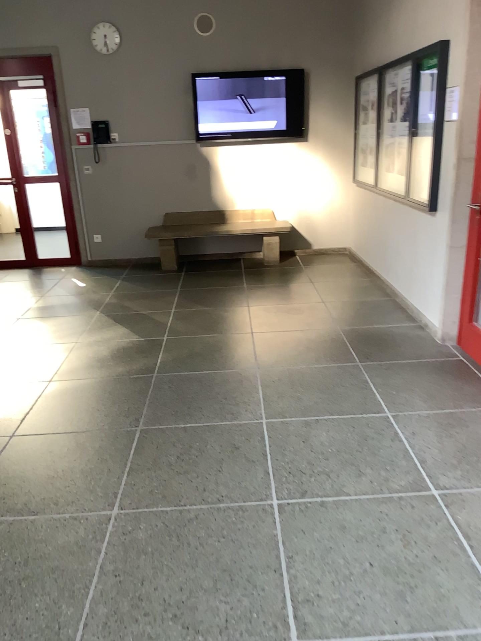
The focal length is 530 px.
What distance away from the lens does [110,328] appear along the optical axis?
4.44 m

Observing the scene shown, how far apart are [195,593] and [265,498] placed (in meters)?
0.56

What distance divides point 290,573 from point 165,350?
89.4 inches

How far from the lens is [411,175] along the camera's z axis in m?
4.19

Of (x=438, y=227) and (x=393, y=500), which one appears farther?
(x=438, y=227)

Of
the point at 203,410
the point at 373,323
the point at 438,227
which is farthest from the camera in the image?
the point at 373,323

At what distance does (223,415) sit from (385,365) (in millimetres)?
1209

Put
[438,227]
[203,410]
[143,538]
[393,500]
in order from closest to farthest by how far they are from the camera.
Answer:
1. [143,538]
2. [393,500]
3. [203,410]
4. [438,227]

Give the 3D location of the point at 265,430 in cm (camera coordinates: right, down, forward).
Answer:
(13, 60, 283)

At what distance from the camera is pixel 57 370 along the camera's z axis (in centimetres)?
370

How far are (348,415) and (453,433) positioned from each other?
542 mm

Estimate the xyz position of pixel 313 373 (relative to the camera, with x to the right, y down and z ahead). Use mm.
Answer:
(467, 355, 3475)

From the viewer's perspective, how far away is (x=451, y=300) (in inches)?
143

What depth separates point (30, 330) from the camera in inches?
176

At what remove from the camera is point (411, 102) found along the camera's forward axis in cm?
410

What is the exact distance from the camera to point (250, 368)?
3592 millimetres

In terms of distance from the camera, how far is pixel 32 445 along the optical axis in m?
2.80

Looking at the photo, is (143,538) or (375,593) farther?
(143,538)

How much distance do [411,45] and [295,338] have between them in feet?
8.08

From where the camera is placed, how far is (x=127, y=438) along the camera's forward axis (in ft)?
9.25

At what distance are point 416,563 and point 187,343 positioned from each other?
247 cm

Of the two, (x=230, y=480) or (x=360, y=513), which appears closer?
(x=360, y=513)

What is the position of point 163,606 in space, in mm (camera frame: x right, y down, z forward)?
(-266, 972, 1804)
